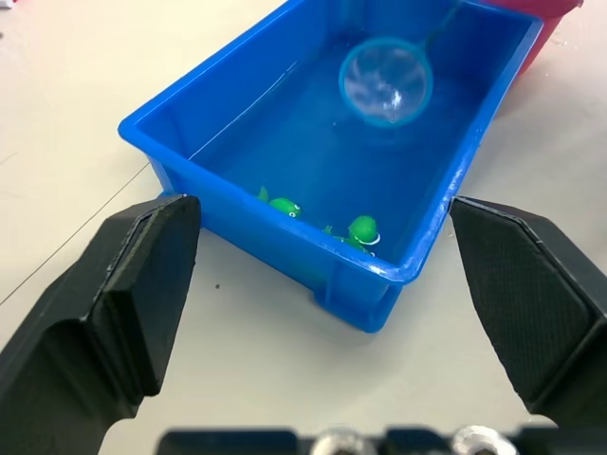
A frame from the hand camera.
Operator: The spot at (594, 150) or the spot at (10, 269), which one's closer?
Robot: the spot at (10, 269)
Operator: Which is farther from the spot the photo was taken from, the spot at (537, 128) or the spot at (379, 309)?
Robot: the spot at (537, 128)
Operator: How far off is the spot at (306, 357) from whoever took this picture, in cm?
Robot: 22.4 centimetres
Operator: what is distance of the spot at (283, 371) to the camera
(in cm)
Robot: 22.0 centimetres
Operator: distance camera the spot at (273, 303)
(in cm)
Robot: 24.3 centimetres
